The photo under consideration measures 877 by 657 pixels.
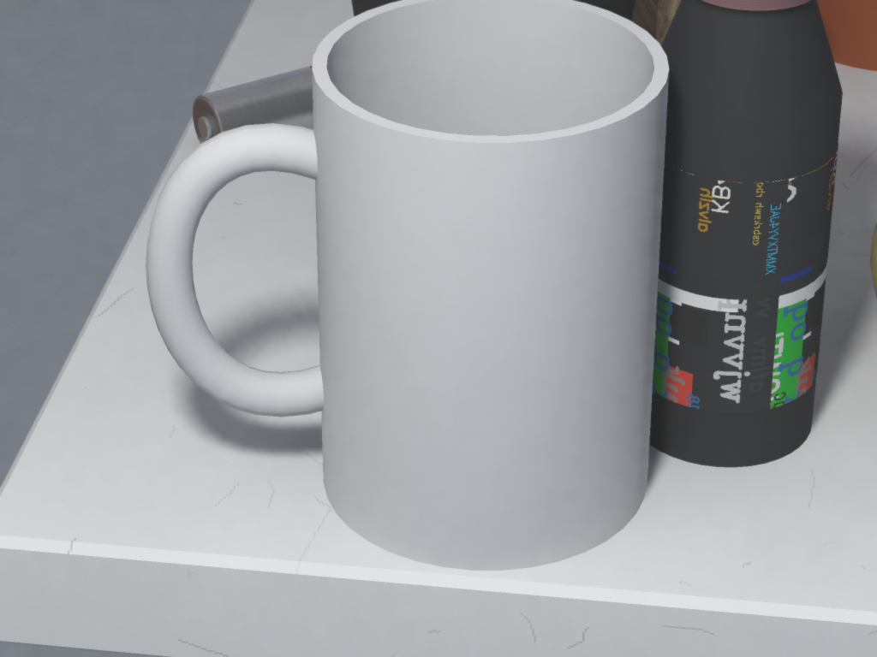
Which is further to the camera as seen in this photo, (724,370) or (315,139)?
(724,370)

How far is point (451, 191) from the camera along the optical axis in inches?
19.59

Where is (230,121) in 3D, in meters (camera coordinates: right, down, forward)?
(-0.058, -0.058, 0.700)

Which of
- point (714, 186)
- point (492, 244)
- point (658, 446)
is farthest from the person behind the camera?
point (658, 446)

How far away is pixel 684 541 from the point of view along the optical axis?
554 mm

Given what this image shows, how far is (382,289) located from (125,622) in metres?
0.10

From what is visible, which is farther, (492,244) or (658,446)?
(658,446)

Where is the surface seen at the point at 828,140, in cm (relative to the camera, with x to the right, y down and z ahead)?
(8.4, -4.1, 54.5)

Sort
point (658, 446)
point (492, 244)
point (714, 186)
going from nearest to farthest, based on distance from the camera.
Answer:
point (492, 244) → point (714, 186) → point (658, 446)

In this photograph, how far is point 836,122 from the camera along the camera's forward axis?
21.51 inches

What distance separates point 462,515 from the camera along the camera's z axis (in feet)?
1.76

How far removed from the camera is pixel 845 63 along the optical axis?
763 mm

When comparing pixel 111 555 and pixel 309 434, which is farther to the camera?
pixel 309 434

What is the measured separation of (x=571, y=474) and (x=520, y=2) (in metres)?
0.10

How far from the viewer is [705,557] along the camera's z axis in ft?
1.80

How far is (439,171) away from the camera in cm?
49.6

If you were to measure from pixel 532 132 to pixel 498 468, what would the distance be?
8.2cm

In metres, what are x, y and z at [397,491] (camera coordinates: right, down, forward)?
(-0.009, 0.035, 0.540)

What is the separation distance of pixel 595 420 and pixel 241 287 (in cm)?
14.5

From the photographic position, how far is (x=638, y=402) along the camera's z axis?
545 mm

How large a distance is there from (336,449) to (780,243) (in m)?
0.11

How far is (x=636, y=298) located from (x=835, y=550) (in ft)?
0.24

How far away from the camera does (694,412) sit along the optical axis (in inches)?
22.54
